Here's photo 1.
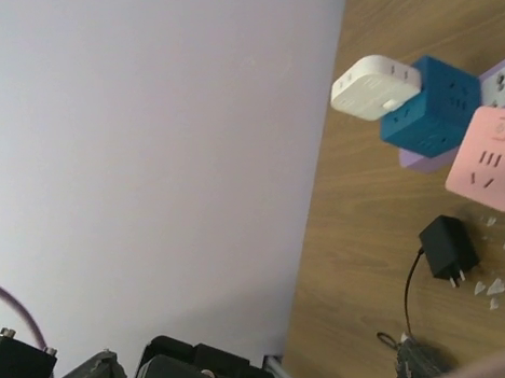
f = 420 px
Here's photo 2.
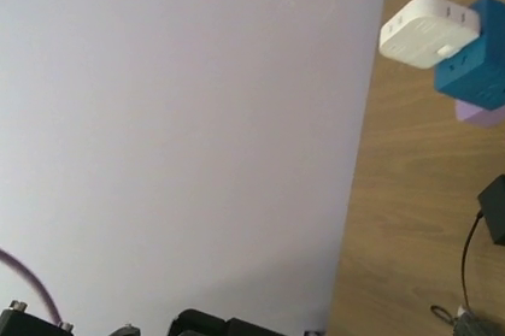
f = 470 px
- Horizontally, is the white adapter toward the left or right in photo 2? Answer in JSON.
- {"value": "right"}
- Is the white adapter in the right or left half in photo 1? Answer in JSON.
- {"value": "right"}
